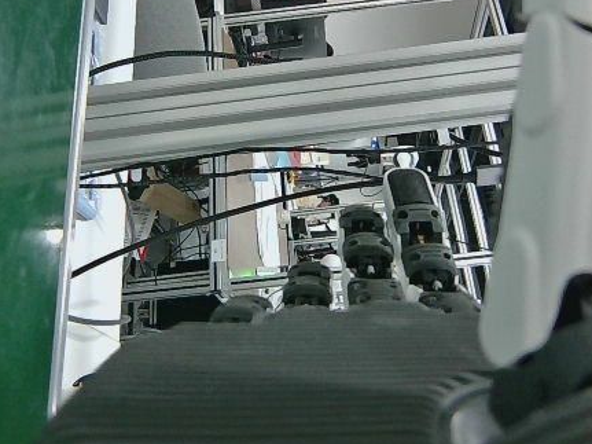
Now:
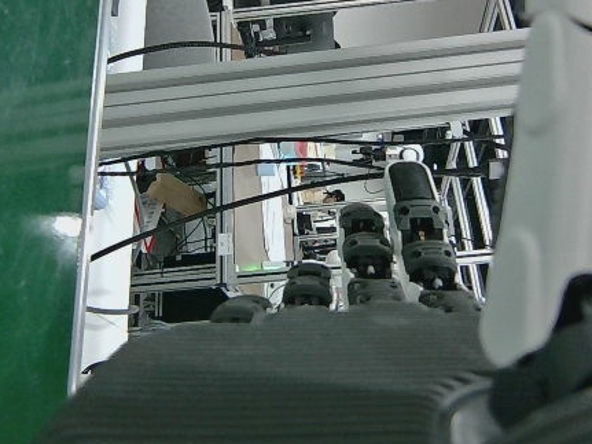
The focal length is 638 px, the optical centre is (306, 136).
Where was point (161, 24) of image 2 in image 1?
[151, 31]
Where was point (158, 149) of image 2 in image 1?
[149, 160]
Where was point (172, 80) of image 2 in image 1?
[162, 89]
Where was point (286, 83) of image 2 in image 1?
[278, 90]
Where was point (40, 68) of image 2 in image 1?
[24, 81]
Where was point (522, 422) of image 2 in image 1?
on the gripper
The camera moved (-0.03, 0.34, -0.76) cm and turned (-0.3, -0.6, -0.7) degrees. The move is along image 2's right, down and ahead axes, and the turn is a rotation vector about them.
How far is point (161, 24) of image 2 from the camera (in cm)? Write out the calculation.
Match in image 1: (151, 31)
Lens distortion: small
With the camera's turn undone = (151, 31) rotated by (0.3, 0.6, 0.7) degrees = (159, 26)
Disparity in x = 159 - 161 = -2 px, too small to triangulate
Depth by eye ~ 154.8 cm
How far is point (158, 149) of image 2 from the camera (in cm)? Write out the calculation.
Match in image 1: (149, 160)
Lens distortion: small
With the camera's turn undone = (149, 160) rotated by (0.3, 0.6, 0.7) degrees = (156, 155)
Disparity in y = 155 - 149 = 6 px, too small to triangulate
Depth by eye ~ 49.2 cm
